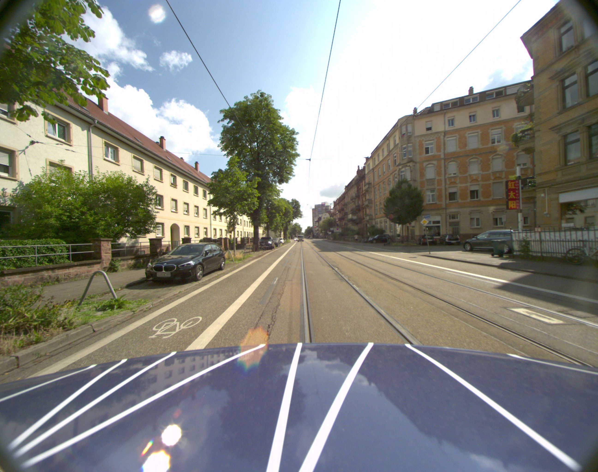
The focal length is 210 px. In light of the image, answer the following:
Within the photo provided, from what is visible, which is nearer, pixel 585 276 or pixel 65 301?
pixel 65 301

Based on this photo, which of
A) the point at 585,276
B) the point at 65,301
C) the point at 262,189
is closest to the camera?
the point at 65,301

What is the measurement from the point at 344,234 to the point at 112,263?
51140mm

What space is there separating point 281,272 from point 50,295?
7.72 meters

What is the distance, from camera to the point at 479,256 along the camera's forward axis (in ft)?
43.7

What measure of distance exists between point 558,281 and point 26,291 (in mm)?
17278

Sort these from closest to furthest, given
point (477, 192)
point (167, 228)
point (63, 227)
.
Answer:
point (63, 227), point (167, 228), point (477, 192)

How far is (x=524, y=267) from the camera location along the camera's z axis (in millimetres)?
8927

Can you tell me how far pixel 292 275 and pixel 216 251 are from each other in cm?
421

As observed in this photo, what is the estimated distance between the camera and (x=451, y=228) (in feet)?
104

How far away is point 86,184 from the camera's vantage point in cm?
1263

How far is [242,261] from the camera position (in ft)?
47.5

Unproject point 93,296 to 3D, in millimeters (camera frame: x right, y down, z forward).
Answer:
(-6237, 1738, 6341)

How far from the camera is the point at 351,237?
47.5 meters

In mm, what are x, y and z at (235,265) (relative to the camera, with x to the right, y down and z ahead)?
(-3991, 1700, 13052)

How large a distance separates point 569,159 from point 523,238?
863 centimetres

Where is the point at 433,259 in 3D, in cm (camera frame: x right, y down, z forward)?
(862, 134, 1354)

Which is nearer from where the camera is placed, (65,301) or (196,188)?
(65,301)

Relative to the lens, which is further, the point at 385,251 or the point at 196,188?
the point at 196,188

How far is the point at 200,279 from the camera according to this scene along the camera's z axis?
8.30 m

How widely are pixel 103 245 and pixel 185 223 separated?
1878 cm

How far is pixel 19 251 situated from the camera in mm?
6752

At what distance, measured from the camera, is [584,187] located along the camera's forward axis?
12.5 metres
